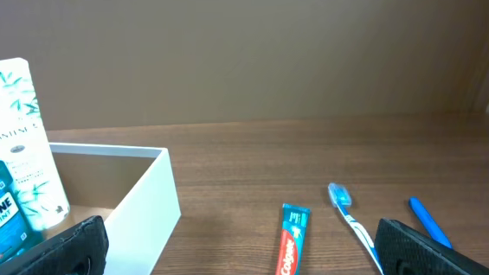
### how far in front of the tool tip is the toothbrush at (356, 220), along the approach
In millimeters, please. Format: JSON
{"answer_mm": 197}

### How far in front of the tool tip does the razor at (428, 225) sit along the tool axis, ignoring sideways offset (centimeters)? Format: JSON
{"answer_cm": 17.6}

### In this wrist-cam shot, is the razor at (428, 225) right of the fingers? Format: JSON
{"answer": true}

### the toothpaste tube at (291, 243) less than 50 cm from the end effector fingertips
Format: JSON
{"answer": true}

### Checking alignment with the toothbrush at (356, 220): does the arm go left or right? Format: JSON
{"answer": "right"}

